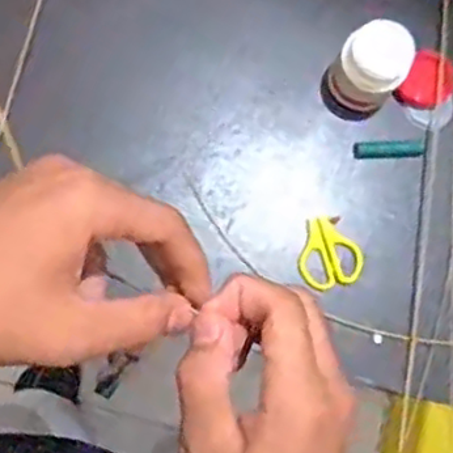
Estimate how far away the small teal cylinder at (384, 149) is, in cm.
69.2
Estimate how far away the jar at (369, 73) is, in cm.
67.5
